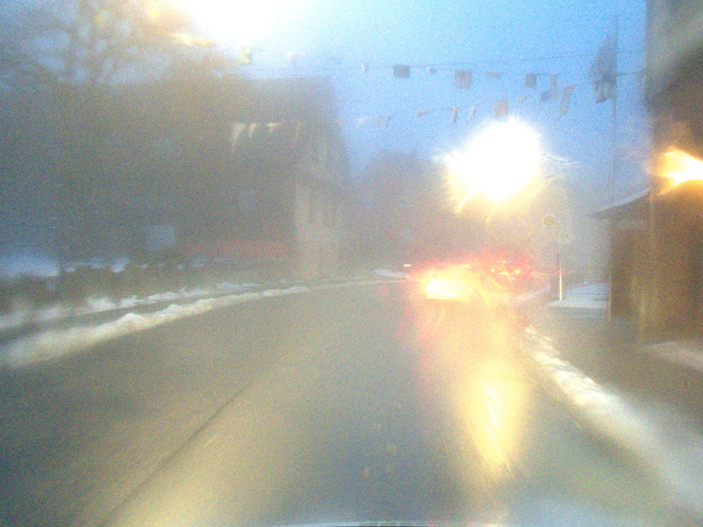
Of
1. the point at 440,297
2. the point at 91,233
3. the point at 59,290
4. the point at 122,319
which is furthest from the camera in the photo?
the point at 91,233

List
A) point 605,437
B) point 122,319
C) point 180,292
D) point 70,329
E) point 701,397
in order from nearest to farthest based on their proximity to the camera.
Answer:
point 605,437 → point 701,397 → point 70,329 → point 122,319 → point 180,292

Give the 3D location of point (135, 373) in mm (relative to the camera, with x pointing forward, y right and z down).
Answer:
(8734, -2627, 1267)

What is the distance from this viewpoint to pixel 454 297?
21.9 m

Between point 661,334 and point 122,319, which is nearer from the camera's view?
point 661,334

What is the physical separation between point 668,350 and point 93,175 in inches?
742

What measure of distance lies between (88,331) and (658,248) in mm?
10912

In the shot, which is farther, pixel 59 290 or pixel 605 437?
pixel 59 290

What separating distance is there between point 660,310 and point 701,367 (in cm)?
447

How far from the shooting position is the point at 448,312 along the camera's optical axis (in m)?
22.0

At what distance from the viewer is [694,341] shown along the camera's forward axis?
39.9 feet

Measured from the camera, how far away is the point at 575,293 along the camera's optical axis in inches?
965

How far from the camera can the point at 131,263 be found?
18043 millimetres

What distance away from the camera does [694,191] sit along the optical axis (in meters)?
13.3

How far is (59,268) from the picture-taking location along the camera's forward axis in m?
15.4

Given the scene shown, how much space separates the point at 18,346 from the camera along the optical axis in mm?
9476

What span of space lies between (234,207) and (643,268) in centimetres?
2075

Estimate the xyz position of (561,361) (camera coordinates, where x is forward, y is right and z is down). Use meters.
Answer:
(9.98, 2.99, 1.32)

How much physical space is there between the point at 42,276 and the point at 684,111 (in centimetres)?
1286

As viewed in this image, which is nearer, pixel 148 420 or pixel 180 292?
pixel 148 420

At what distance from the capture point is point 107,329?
477 inches

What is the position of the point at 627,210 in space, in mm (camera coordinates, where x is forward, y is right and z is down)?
(15522, 6128, -1121)

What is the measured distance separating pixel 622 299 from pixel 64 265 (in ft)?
42.3
